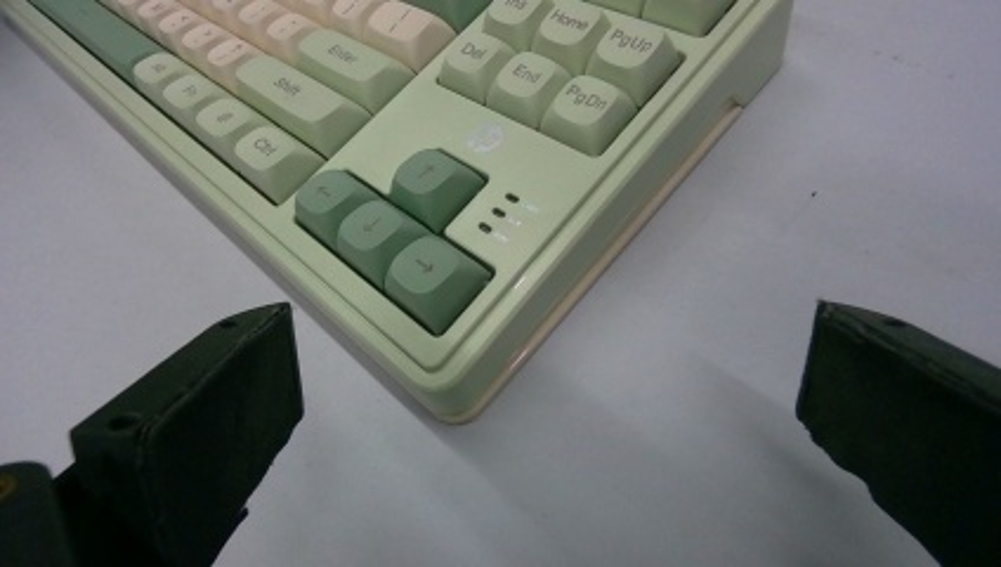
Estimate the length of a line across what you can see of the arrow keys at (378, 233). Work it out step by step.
True span ≈ 1.7 cm
Opposite edges: (351, 265), (399, 210)
Span in pixels = sqrt((399 - 351)^2 + (265 - 210)^2) = 73 px
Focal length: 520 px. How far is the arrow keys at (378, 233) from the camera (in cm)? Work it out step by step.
Depth = focal length * true span / span in pixels = 520 * 1.7 / 73 = 12.1 cm
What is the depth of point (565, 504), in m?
0.110
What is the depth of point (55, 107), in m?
0.228
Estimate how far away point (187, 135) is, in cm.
16.1
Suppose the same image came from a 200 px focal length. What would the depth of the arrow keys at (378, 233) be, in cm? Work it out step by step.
Depth = focal length * true span / span in pixels = 200 * 1.7 / 73 = 4.7 cm
